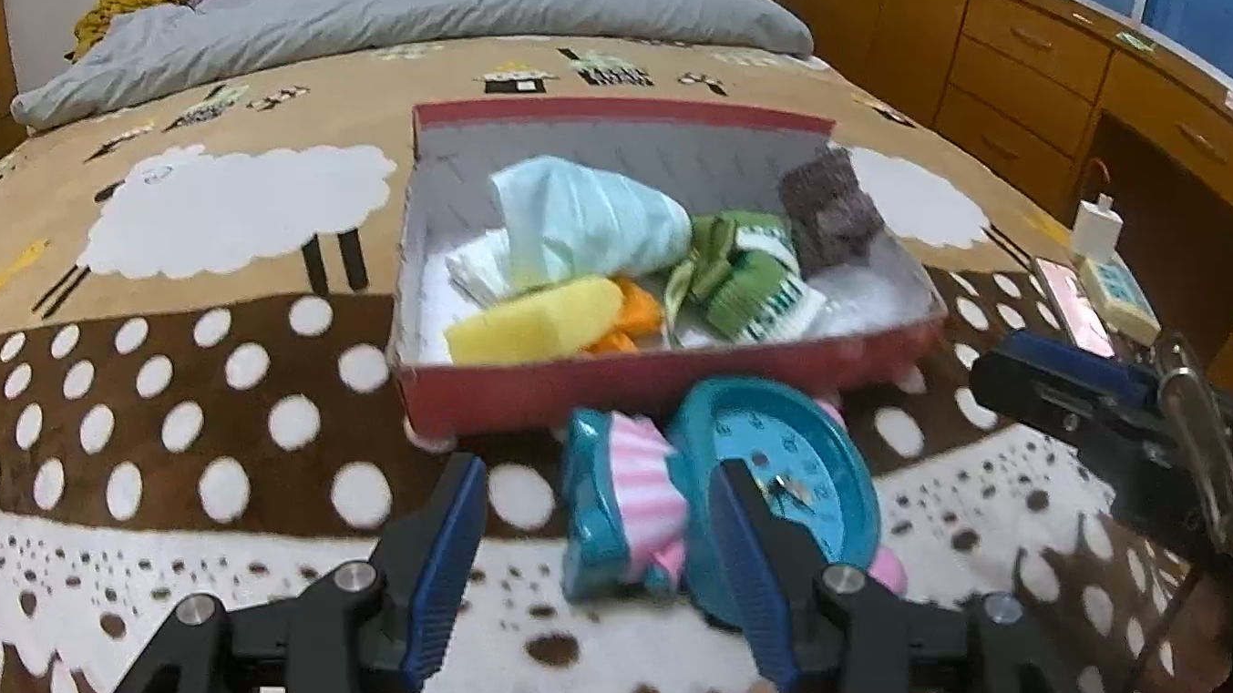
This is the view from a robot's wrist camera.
### Is the spongy yellow block at (553, 322) too wide to go between the gripper's fingers at their full opening of 1 cm? Write 1 for yes and 0 for no.
1

### In the image, going from the phone to the box at (715, 157), is the direction up or down?
Up.

### To drag the spongy yellow block at (553, 322) across to the box at (715, 157), does it go up or down in the image?
Up.

### So in this shot, is the phone right or left of the box at (715, 157)?
Right.

### Is the phone on the right-hand or left-hand side of the spongy yellow block at (553, 322) in this picture?
Right.

### If the phone were pushed to the spongy yellow block at (553, 322), would it move closer to the viewer or farther from the viewer?
Closer.

### Relative to where the spongy yellow block at (553, 322) is, is the box at (715, 157) closer to the lens or farther from it?
Farther.

